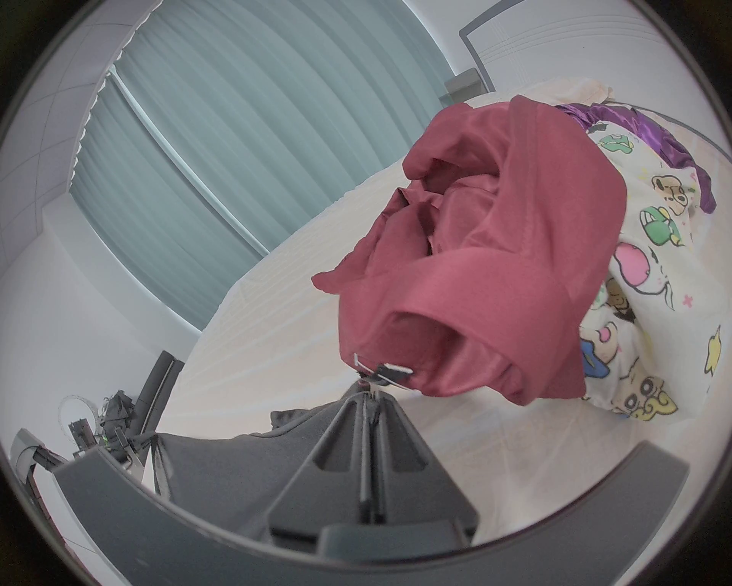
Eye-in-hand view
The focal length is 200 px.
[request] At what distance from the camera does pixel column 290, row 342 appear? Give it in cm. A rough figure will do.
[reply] 30 cm
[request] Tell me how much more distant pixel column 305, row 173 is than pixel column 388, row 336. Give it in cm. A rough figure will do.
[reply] 105 cm
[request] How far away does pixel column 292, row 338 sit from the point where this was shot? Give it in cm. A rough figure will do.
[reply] 30 cm
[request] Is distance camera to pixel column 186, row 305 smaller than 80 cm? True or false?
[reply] False
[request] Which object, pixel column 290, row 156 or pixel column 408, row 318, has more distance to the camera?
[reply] Pixel column 290, row 156
